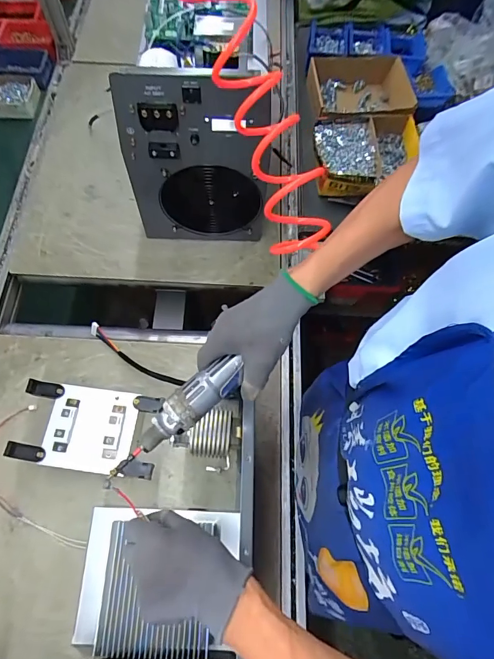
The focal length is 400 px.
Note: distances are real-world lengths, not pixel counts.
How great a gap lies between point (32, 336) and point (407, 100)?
1.120 meters

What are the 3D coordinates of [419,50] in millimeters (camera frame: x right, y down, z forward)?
(471, -763, 1110)

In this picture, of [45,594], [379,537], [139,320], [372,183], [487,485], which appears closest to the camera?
[487,485]

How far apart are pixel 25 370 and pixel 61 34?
925 mm

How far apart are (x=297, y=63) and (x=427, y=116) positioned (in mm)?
374

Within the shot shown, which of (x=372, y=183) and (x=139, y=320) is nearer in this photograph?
(x=372, y=183)

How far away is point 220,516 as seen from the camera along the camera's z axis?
24.87 inches

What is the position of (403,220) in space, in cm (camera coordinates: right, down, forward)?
(15.8, -11.0, 40.8)

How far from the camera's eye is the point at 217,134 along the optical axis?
647 mm

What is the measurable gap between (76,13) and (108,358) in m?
1.105

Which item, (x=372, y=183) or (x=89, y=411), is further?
(x=372, y=183)

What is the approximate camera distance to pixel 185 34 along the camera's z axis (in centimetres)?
75.2

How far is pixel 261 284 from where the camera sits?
87.8 cm

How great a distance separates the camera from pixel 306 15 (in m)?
1.338

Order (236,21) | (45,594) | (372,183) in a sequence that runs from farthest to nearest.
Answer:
(372,183), (236,21), (45,594)

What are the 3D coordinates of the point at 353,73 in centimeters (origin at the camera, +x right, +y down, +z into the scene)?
(28.7, -69.0, 109.0)

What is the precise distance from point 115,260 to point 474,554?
2.697 feet

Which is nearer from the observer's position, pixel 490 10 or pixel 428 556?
pixel 428 556

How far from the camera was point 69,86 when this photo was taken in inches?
41.27

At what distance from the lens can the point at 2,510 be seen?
2.196 ft

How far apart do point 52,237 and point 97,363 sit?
32.8 cm

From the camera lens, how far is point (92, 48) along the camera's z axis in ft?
3.537

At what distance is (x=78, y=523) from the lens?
2.201ft
